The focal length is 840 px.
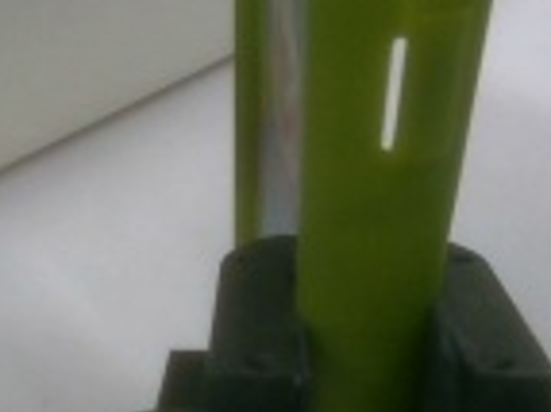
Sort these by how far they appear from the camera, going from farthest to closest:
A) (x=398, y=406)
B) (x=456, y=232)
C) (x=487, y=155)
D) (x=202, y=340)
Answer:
(x=487, y=155)
(x=456, y=232)
(x=202, y=340)
(x=398, y=406)

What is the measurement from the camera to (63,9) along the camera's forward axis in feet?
1.047

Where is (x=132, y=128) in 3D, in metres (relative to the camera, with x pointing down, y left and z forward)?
(-0.032, 0.060, 0.353)

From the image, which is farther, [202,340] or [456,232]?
[456,232]

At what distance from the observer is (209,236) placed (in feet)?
0.957

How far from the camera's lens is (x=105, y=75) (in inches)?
13.51

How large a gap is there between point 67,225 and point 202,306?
74 millimetres

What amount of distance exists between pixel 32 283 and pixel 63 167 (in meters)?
0.066

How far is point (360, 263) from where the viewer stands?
0.080m

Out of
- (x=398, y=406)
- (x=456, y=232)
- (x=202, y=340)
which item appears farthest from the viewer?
(x=456, y=232)

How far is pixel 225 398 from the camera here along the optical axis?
73 mm

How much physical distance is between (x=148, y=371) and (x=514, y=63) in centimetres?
19.8

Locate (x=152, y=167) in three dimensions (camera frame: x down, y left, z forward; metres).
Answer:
(-0.015, 0.048, 0.328)

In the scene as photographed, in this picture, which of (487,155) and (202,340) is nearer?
(202,340)

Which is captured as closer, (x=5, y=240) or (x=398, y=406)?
(x=398, y=406)

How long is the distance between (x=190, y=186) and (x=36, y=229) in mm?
59

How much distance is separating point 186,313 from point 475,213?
101 millimetres

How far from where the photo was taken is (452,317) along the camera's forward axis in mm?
82

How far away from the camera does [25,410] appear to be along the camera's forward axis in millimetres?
245

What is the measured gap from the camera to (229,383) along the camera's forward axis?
7.3 centimetres

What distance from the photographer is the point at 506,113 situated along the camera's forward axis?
31.9 centimetres

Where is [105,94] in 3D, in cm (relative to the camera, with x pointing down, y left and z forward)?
(-4.6, 7.0, 34.8)

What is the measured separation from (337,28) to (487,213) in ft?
0.718
